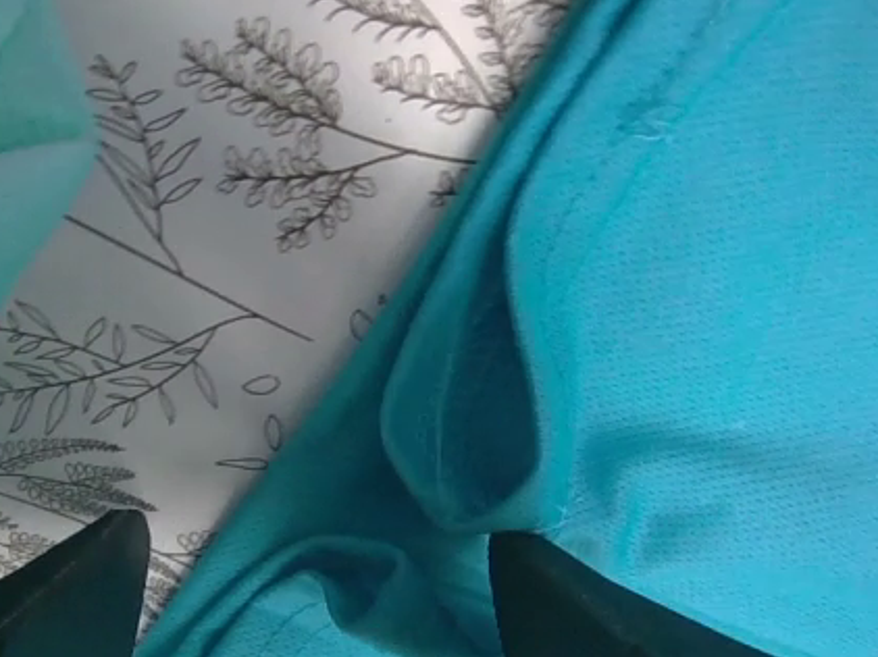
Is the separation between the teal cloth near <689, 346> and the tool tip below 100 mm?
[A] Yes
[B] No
[A] Yes
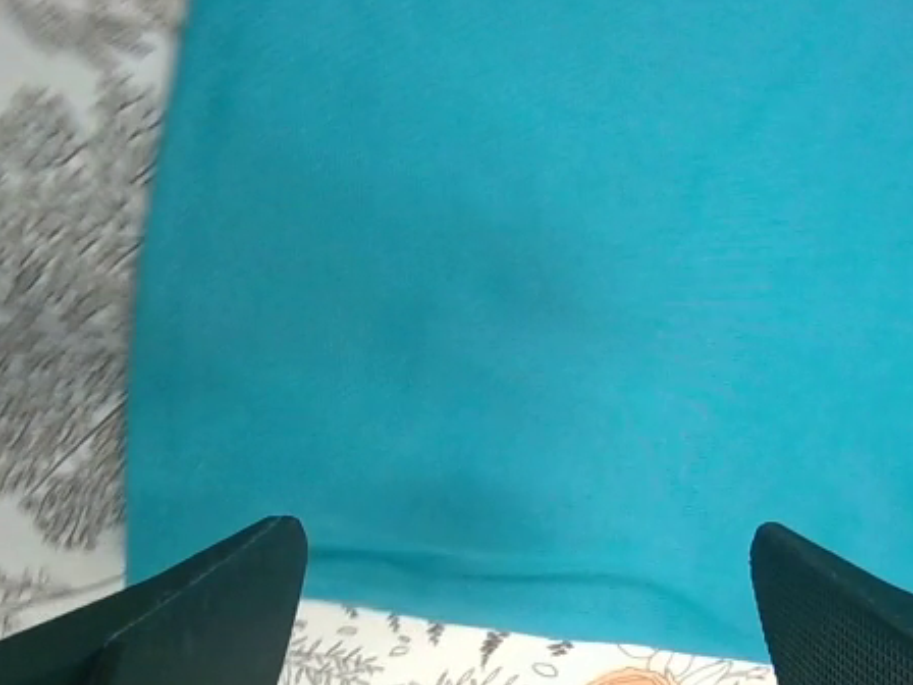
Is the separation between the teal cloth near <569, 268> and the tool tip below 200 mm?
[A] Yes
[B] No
[A] Yes
